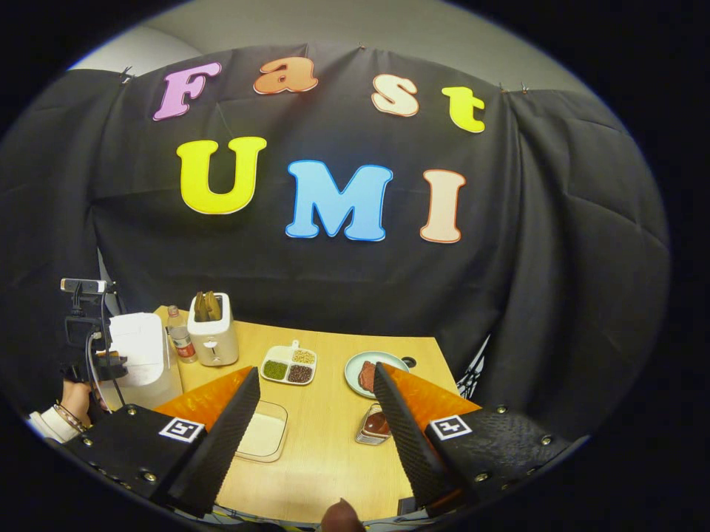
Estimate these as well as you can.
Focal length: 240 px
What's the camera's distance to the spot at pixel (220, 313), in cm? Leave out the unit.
56.4
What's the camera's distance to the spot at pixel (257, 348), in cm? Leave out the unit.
65.4
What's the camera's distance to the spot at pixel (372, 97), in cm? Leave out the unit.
65.1
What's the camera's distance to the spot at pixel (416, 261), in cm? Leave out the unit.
86.4
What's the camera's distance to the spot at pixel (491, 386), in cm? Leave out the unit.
70.7
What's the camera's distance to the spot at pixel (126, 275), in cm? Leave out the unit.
61.4
